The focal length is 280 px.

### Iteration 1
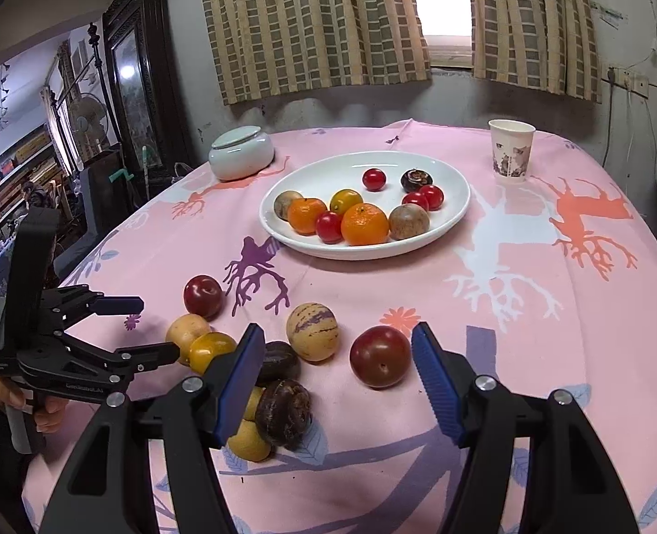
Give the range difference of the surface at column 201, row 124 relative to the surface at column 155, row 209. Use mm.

Compared with the surface at column 155, row 209, the surface at column 201, row 124 is farther from the lens by 846 millimetres.

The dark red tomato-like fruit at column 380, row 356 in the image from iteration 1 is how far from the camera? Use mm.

Seen from the camera, the dark red tomato-like fruit at column 380, row 356 in the image from iteration 1 lies at a depth of 162 millimetres.


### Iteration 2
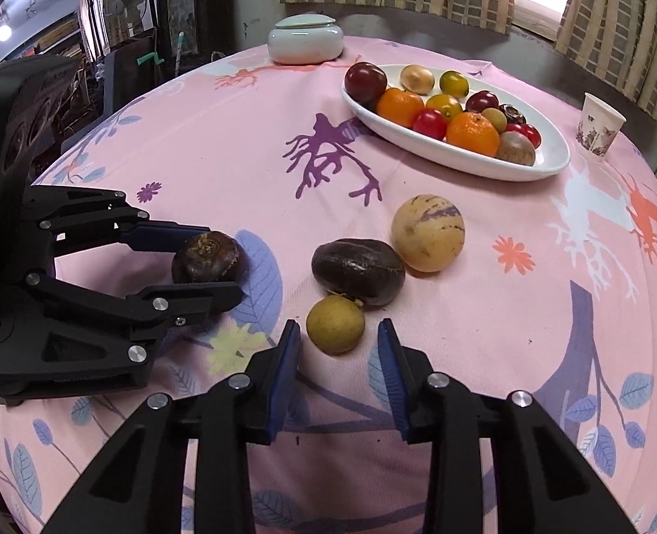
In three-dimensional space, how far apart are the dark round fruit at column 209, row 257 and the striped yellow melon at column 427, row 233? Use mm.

Straight-line distance, the dark round fruit at column 209, row 257 to the striped yellow melon at column 427, row 233: 112 millimetres.

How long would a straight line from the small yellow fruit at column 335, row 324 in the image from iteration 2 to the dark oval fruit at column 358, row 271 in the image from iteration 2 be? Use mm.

Measured point to point, the small yellow fruit at column 335, row 324 in the image from iteration 2 and the dark oval fruit at column 358, row 271 in the image from iteration 2 are 24 millimetres apart.

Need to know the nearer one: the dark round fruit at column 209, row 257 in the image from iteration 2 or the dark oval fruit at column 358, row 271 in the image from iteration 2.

When the dark round fruit at column 209, row 257 in the image from iteration 2 and the dark oval fruit at column 358, row 271 in the image from iteration 2 are compared by distance to the camera, the closer is the dark oval fruit.

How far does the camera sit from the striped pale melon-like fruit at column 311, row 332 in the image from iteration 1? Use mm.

The striped pale melon-like fruit at column 311, row 332 in the image from iteration 1 sits 183 millimetres from the camera.

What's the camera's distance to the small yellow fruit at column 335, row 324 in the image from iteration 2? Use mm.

The picture puts the small yellow fruit at column 335, row 324 in the image from iteration 2 at a depth of 115 millimetres.

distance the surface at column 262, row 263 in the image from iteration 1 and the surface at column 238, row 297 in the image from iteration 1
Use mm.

The straight-line distance between the surface at column 262, row 263 in the image from iteration 1 and the surface at column 238, row 297 in the image from iteration 1 is 50 millimetres.

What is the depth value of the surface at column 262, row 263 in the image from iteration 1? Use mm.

The camera sees the surface at column 262, row 263 in the image from iteration 1 at a depth of 295 millimetres.

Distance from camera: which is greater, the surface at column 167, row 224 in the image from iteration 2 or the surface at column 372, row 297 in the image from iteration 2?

Between the surface at column 167, row 224 in the image from iteration 2 and the surface at column 372, row 297 in the image from iteration 2, the greater distance from the camera belongs to the surface at column 167, row 224 in the image from iteration 2.

